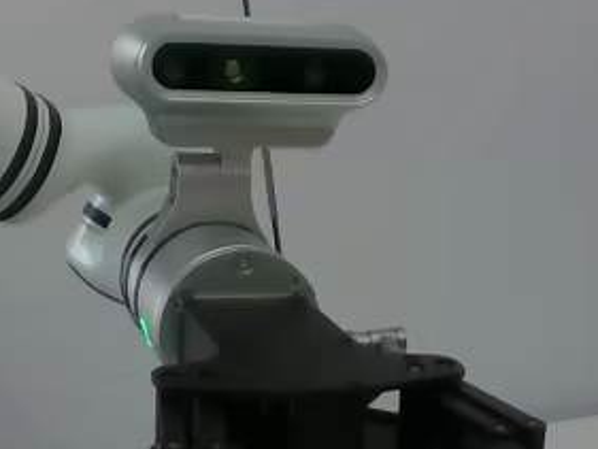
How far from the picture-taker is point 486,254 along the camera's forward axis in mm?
881

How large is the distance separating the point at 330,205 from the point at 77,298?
0.179 meters

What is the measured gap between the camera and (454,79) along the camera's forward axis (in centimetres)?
86.7

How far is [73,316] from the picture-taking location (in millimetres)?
847

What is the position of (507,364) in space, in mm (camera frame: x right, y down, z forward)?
(144, 97, 889)

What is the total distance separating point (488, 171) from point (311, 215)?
125 mm

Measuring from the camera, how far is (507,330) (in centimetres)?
88.7

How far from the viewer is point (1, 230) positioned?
0.836m

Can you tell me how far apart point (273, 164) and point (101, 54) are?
0.133 metres

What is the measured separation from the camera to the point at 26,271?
840 millimetres

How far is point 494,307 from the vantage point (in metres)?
0.885

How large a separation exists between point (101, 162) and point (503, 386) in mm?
436

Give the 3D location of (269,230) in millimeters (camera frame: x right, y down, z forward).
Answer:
(-20, 4, 857)

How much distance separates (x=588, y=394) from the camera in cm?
89.6

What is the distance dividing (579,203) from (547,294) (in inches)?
2.62

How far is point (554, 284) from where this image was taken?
2.918 feet

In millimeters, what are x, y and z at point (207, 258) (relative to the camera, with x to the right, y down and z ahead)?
(-33, 12, 462)
